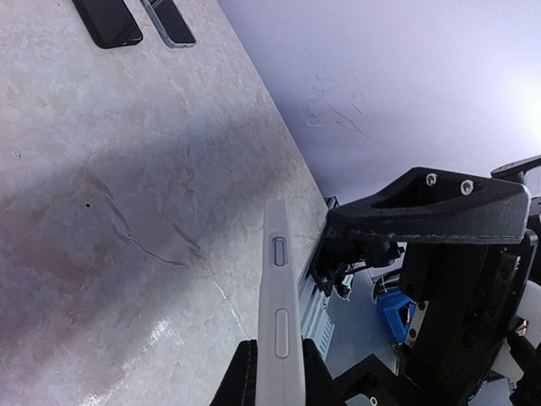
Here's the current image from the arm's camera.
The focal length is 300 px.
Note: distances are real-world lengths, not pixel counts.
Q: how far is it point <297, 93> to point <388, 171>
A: ~29.0 cm.
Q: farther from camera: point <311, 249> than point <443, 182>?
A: Yes.
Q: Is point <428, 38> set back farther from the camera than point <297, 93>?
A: No.
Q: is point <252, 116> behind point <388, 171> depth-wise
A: No.
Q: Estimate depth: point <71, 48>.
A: ~22.4 cm.
